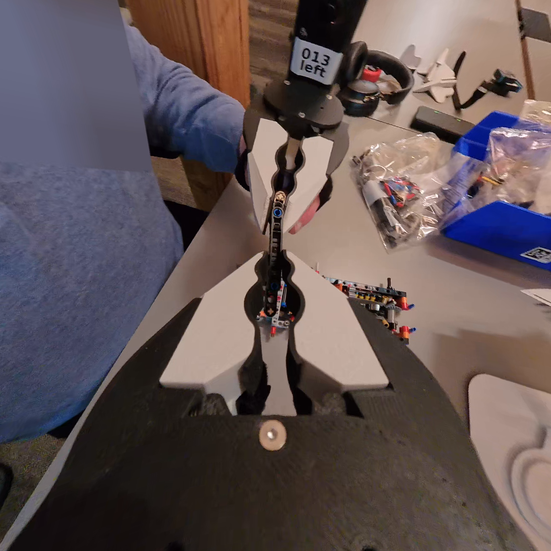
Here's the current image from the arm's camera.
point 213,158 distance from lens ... 14.3 inches
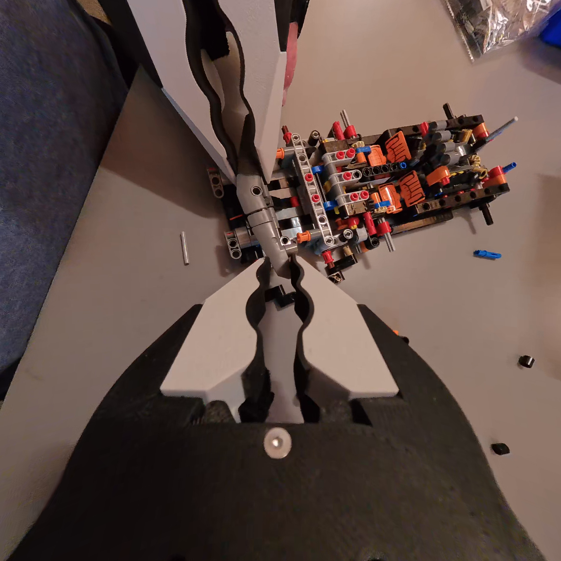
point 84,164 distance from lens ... 6.3 inches
